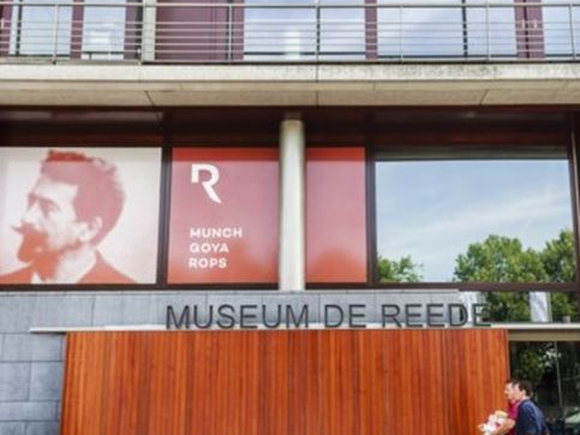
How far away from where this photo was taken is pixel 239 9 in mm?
11941

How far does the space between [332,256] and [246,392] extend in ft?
8.26

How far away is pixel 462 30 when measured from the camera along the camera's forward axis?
38.1 ft

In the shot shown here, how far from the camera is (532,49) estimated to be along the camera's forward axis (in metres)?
11.4

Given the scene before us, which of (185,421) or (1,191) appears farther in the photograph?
(1,191)

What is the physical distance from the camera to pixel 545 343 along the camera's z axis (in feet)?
34.6

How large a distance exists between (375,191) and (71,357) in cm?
523

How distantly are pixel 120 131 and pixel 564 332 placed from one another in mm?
7743

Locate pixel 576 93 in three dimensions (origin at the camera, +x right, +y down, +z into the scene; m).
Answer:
(4.41, -1.91, 10.64)

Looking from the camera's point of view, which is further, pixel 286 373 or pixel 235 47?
pixel 235 47

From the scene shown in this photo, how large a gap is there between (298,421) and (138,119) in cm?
547

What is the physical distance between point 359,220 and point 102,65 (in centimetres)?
455

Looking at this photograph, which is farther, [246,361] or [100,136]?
[100,136]

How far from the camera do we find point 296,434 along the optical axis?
9.49m

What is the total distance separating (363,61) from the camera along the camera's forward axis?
34.7 ft

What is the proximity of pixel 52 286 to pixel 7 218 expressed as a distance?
1.35 m

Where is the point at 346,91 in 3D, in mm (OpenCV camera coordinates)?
(869, -1917, 10776)

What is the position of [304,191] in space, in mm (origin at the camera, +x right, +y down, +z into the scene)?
(232, -404, 11085)

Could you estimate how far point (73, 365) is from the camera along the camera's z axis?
9.81 m

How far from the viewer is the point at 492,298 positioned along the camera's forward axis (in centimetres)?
1067

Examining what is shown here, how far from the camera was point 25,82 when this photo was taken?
10.8 metres
